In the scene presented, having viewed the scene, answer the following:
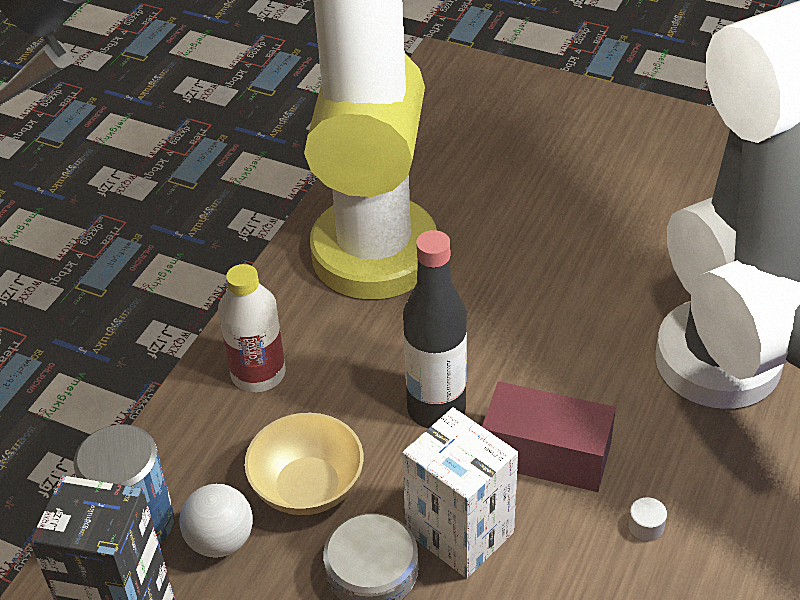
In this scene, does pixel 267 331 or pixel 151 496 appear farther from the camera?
pixel 267 331

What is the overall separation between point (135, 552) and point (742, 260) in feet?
1.823

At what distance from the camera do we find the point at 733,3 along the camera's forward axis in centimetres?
322.9

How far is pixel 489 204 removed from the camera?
5.133 ft

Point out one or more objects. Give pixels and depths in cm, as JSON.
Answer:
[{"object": "ball", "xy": [216, 520], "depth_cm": 119.8}, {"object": "bottle", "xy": [434, 336], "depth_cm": 123.7}]

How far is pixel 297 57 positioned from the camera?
10.286 feet

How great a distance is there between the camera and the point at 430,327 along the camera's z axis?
1234 millimetres

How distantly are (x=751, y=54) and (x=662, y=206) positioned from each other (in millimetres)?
506

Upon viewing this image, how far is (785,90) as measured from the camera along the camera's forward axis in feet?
3.408

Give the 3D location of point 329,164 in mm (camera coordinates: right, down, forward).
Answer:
(-71, -136, 1341)

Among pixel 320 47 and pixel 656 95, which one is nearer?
pixel 320 47

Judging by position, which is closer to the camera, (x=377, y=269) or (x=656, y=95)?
(x=377, y=269)

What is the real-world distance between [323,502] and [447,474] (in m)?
0.145

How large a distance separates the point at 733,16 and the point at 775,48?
7.423 ft

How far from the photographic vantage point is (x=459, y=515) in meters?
1.154

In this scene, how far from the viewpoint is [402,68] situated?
4.300 feet

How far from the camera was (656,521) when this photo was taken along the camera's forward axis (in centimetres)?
122.5

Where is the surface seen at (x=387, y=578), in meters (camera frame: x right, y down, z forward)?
(-0.011, 0.246, 1.180)
